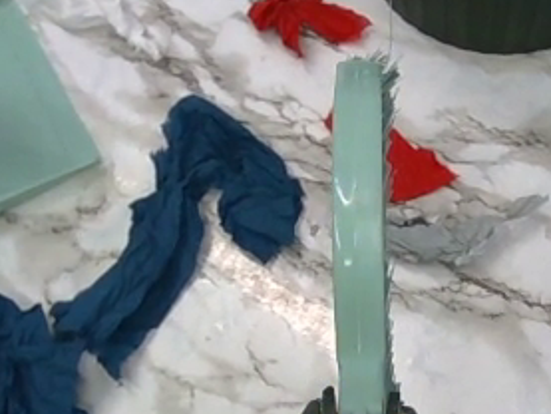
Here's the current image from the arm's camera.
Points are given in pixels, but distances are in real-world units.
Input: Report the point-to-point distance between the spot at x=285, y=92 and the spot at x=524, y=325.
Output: That's roughly 203 millimetres.
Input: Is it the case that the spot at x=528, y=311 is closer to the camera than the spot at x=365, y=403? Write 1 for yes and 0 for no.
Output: 0
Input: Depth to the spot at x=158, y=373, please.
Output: I'd say 450 millimetres.
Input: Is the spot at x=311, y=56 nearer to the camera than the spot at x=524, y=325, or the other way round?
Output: Looks like the spot at x=524, y=325.
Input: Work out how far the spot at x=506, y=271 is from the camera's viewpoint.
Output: The camera is 431 millimetres from the spot at x=506, y=271.
